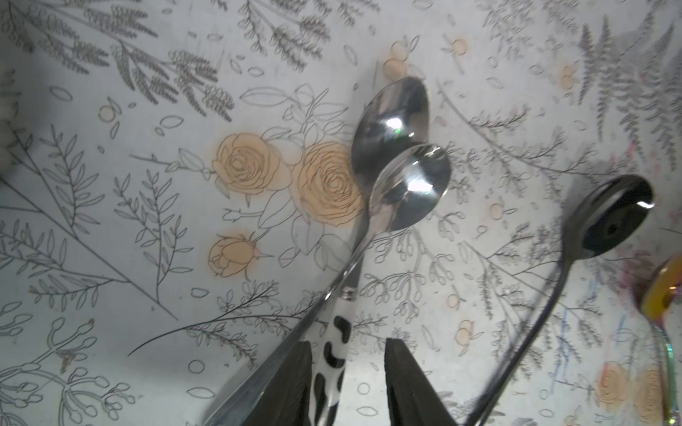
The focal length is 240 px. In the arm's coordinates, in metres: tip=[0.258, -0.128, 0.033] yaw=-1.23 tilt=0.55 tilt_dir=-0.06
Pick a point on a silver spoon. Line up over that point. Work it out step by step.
Silver spoon: pixel (612, 212)
Spot straight below the gripper: (338, 334)
Error right in the picture ≈ 0.156 m
Error up in the picture ≈ 0.053 m
Picture right, in the arm's axes = (cos(yaw), sin(yaw)) = (cos(-1.23), sin(-1.23)) = (0.334, -0.942)
Picture up, in the arm's axes = (-sin(yaw), cos(yaw)) = (0.942, 0.334)
Move = error right · picture right + error up · picture up = 0.156 · (0.334, -0.942) + 0.053 · (0.942, 0.334) = (0.102, -0.129) m
New position = tip + move = (0.258, -0.128) + (0.102, -0.129) = (0.360, -0.257) m
Length of the move = √(0.102² + (-0.129)²) = 0.164 m
Lined up to begin with (within 0.02 m)? 0.164 ≥ 0.02, so no
